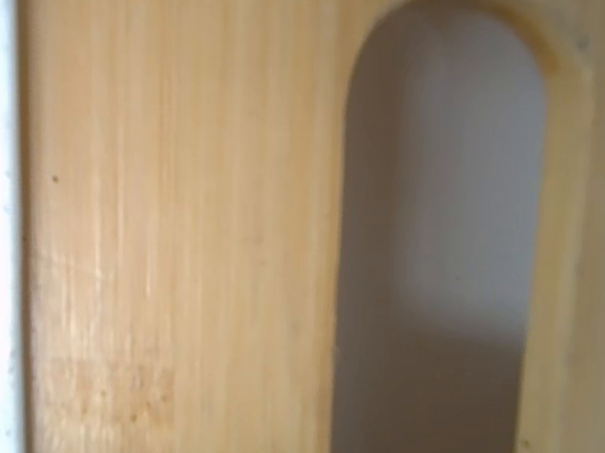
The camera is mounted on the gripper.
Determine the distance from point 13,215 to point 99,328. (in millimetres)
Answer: 20 mm
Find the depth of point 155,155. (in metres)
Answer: 0.071 m
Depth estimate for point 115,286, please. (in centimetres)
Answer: 7.1 cm
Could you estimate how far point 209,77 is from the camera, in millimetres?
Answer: 71 mm
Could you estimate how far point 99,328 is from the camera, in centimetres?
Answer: 7.1 cm
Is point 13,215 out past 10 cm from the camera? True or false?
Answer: False
